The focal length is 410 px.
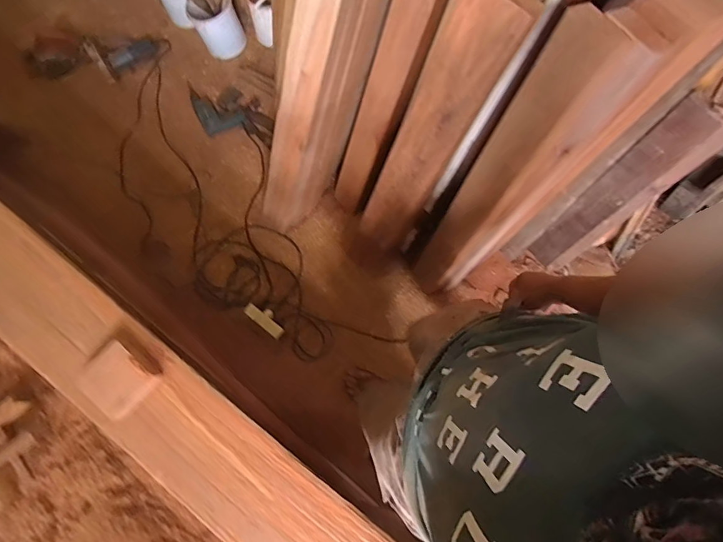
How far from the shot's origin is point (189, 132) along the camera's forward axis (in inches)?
63.35

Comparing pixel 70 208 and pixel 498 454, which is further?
pixel 70 208

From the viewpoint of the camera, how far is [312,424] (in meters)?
1.460

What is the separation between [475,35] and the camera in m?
0.724

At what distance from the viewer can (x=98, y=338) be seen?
0.791m

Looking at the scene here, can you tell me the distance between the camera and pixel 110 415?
745 mm

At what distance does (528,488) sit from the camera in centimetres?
26.7

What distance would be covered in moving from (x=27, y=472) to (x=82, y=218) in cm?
92.1

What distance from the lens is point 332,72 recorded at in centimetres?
99.6

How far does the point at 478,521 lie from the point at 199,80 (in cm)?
182.1

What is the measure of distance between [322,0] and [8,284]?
87.2 cm

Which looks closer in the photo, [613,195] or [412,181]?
[412,181]

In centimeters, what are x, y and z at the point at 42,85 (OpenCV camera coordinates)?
(-118.8, -69.0, 150.8)

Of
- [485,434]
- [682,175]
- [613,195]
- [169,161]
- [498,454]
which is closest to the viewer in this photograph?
[498,454]

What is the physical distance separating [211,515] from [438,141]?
878 millimetres

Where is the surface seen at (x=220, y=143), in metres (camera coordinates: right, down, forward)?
(-0.555, -0.501, 1.606)

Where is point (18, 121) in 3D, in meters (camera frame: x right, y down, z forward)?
(-1.241, -0.542, 1.462)

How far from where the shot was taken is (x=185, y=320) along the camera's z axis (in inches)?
57.33

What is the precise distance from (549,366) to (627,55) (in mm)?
604

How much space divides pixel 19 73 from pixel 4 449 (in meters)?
1.495

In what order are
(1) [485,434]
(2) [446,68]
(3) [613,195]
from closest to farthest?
1. (1) [485,434]
2. (2) [446,68]
3. (3) [613,195]

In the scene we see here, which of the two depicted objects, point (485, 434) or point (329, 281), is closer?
point (485, 434)

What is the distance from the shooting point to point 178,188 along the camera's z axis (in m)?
1.626
